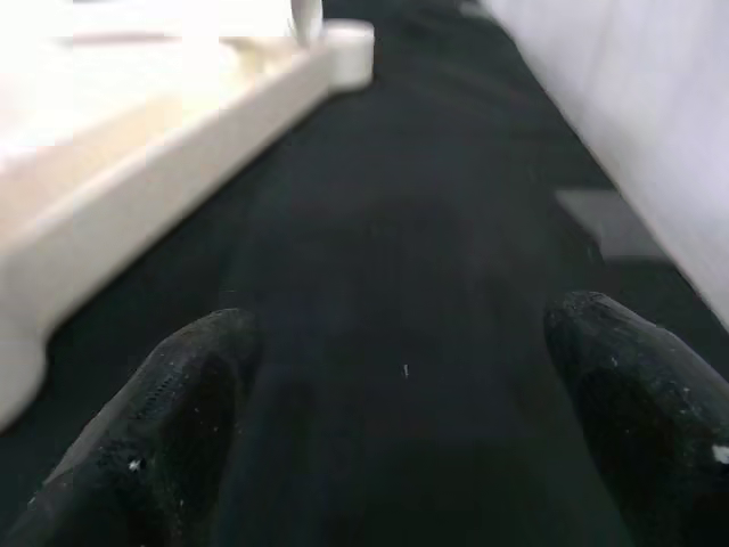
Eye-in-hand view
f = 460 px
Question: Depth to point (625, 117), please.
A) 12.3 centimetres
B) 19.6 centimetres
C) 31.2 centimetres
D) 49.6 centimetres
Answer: C

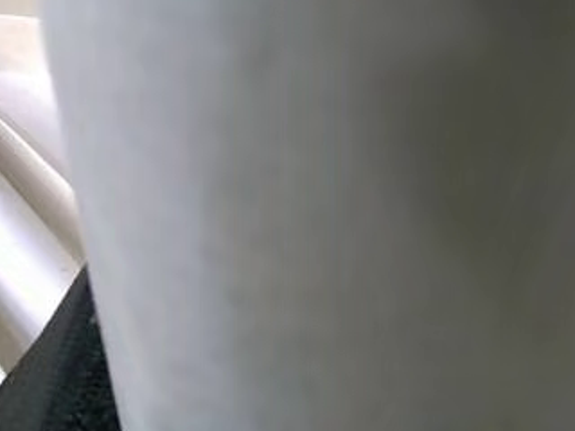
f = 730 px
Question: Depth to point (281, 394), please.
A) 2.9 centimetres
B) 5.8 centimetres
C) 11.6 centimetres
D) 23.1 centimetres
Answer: B

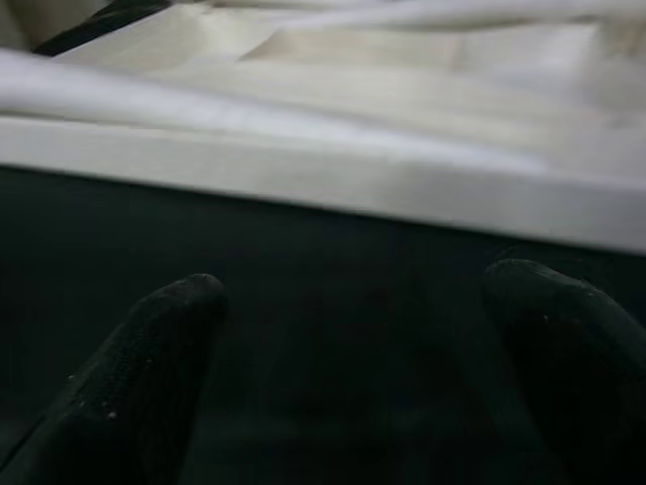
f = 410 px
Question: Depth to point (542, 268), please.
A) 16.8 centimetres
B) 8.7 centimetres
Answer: B

